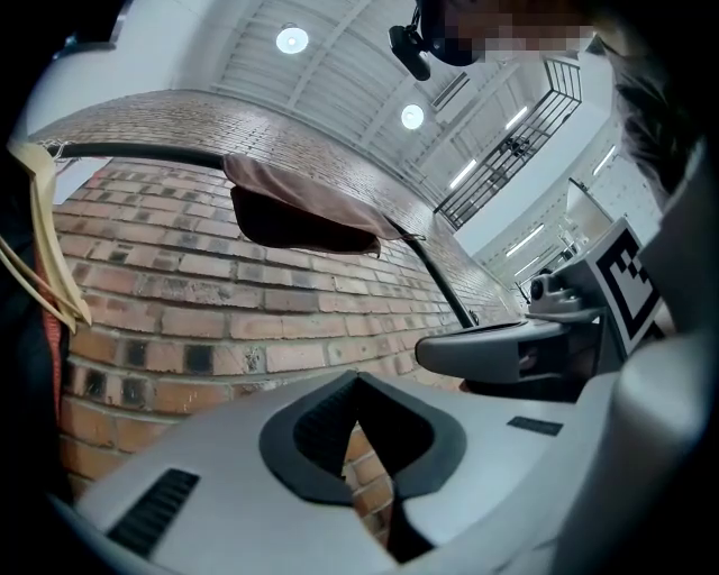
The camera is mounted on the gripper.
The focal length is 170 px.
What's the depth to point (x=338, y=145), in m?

2.4 m

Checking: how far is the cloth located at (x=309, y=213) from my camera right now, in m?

0.2 m

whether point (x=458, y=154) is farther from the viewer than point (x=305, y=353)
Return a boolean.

True

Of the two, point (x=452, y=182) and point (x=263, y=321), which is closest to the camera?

Point (x=263, y=321)

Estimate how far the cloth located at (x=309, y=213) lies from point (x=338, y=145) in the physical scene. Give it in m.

3.1 m

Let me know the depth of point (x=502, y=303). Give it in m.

2.4 m

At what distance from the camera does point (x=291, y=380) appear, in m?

0.3 m

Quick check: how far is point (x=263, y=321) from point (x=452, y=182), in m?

6.9 m

